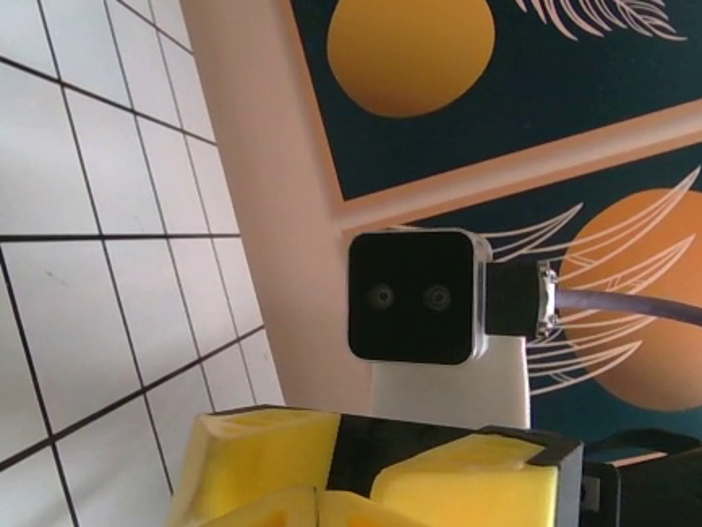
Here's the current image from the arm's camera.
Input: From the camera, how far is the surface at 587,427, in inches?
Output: 27.6 inches from the camera.
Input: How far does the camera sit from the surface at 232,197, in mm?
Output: Looks like 695 millimeters.
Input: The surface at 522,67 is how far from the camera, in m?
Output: Maybe 0.699 meters.
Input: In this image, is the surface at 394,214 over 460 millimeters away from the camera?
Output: yes
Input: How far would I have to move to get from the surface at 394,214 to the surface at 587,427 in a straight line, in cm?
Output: I get 31.1 centimeters.
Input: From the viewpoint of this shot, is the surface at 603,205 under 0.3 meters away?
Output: no
